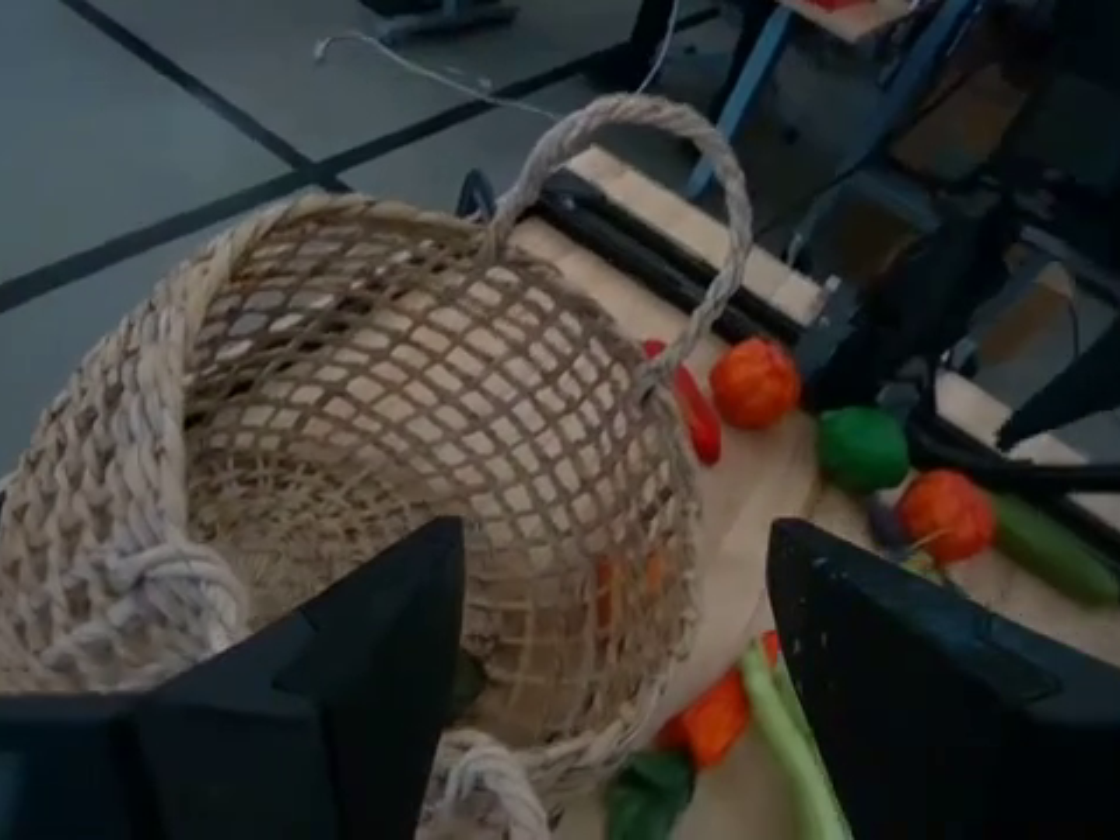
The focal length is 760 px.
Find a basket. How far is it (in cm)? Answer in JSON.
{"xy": [362, 381], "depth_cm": 53.4}
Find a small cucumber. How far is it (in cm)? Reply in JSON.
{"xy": [1037, 544], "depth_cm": 65.9}
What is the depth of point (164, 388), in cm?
25.6
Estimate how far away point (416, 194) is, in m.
2.183
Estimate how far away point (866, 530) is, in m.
0.648
